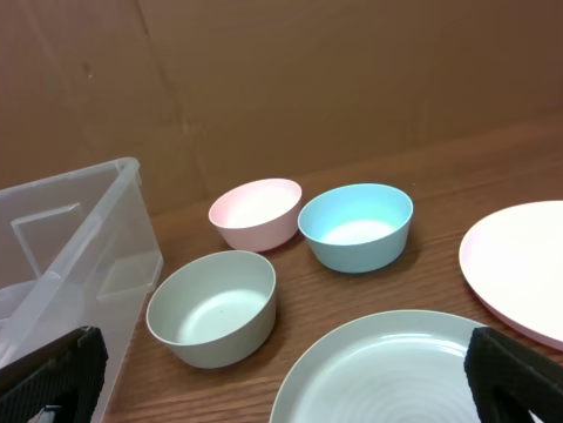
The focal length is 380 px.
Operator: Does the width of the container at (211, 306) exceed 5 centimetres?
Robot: yes
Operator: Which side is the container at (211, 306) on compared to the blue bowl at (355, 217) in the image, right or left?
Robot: left
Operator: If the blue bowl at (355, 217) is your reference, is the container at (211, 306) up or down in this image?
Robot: down
